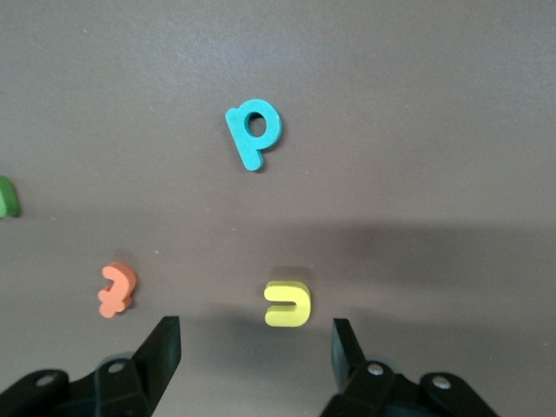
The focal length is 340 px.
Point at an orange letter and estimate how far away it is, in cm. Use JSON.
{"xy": [115, 289], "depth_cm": 18.6}
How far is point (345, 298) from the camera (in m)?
0.182
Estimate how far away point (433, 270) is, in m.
0.173
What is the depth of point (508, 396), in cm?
18.1
